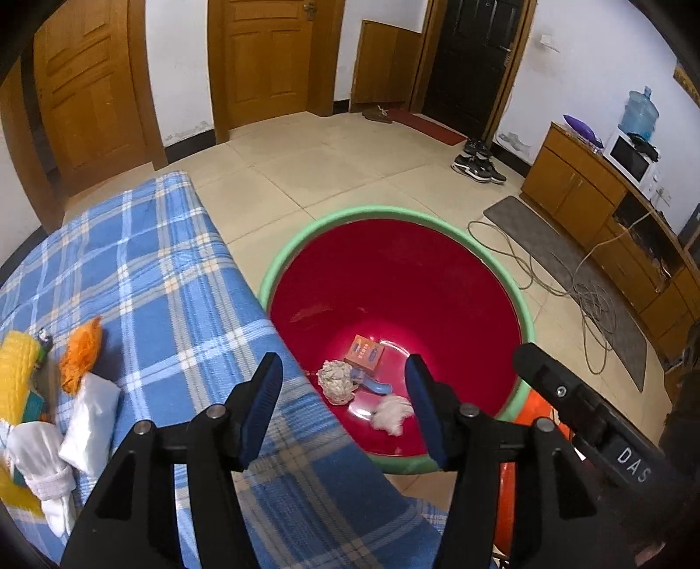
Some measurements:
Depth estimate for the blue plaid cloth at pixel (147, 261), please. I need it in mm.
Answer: 190 millimetres
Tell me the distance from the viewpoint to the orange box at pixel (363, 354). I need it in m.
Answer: 0.40 metres
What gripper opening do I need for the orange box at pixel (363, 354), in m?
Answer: 0.05 metres
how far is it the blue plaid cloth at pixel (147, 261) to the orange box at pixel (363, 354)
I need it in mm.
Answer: 314 millimetres
